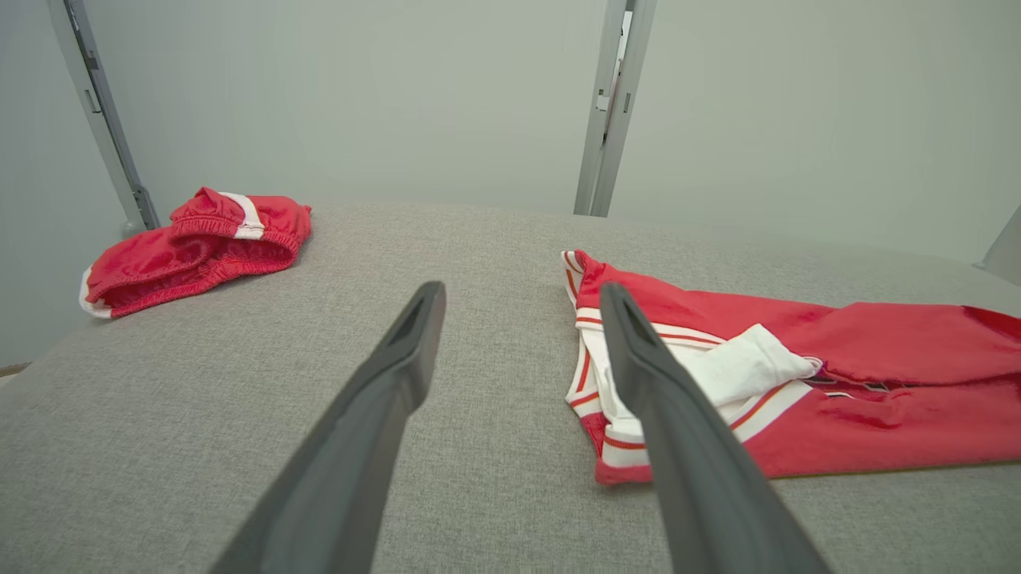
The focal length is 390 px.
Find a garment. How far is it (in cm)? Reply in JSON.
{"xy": [235, 236], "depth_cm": 32.8}
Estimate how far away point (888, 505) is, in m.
0.214
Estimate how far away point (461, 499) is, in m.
0.205
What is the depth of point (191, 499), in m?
0.194
